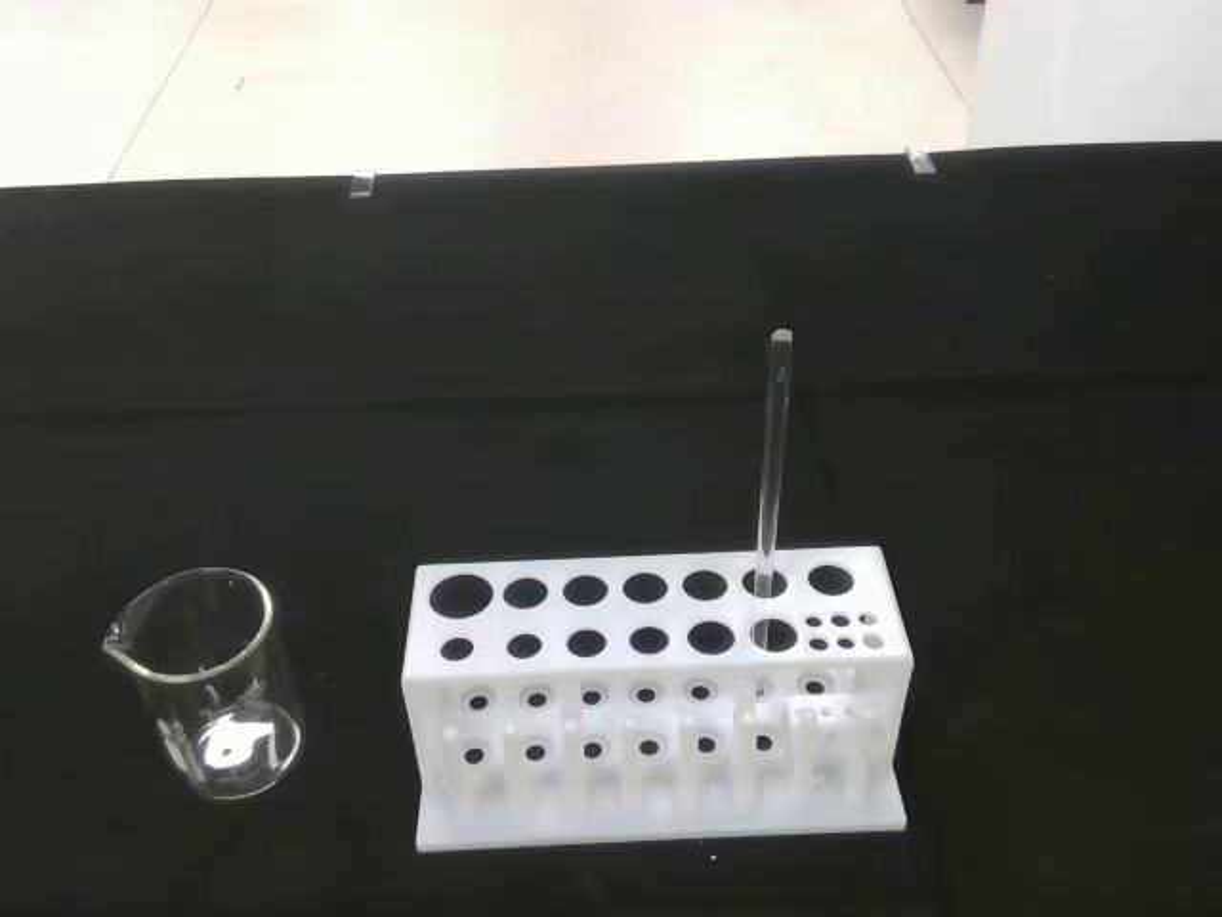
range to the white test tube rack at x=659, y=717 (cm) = 55.0
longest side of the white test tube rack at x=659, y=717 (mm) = 227
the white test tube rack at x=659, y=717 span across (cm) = 13.3
